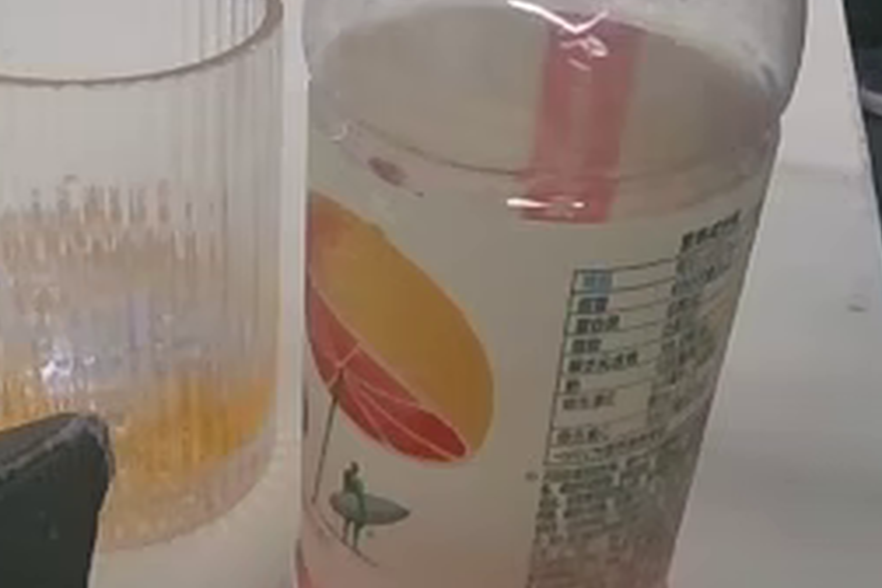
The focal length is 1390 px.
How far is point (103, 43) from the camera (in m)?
0.259
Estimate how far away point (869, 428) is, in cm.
30.5
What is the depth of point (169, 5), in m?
0.262
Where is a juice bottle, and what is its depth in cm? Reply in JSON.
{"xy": [526, 316], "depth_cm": 17.9}
